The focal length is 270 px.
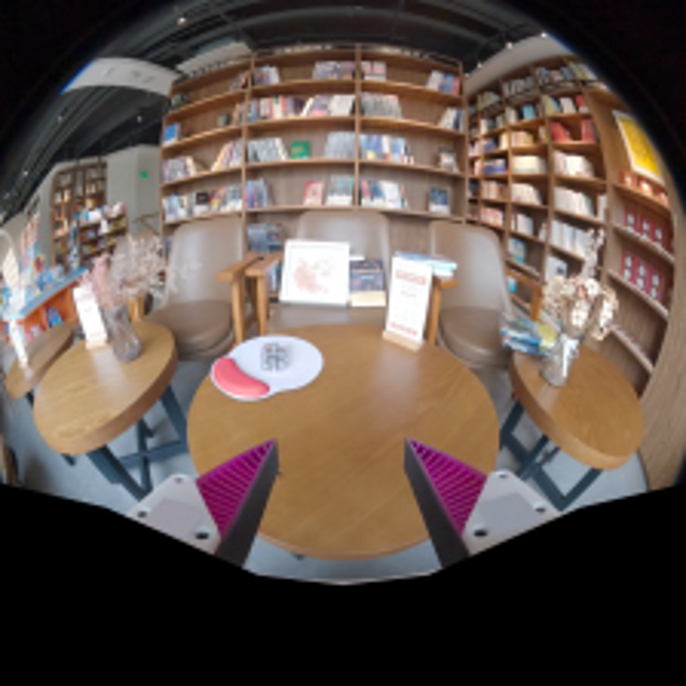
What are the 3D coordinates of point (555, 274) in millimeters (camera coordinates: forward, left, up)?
(1870, -2019, 645)

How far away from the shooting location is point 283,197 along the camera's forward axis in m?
2.070

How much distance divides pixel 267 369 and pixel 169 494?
0.504m

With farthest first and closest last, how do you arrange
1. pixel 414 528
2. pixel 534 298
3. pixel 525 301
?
pixel 525 301
pixel 534 298
pixel 414 528

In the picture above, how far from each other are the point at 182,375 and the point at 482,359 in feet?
4.948

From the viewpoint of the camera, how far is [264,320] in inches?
42.33

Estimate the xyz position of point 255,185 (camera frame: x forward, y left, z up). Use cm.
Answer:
(179.2, 69.8, 125.0)

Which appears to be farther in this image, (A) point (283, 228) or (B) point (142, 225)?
(B) point (142, 225)

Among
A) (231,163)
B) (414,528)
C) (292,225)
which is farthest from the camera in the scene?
(292,225)

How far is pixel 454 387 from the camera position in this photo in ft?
1.775

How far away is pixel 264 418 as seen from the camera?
0.448m

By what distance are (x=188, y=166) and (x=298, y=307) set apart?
73.78 inches

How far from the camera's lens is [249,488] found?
0.324 feet

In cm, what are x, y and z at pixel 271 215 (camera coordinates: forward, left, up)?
(217.3, 65.2, 113.8)

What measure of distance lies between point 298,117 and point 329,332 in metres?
1.836

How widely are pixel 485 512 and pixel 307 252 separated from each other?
1213 millimetres

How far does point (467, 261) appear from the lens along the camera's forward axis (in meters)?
1.199

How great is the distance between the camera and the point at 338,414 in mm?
467

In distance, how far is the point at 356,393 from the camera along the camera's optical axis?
52.0 centimetres

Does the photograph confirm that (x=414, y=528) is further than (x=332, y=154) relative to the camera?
No

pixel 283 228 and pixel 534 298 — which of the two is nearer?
pixel 534 298

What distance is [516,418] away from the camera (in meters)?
0.846

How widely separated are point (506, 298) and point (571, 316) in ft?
2.913
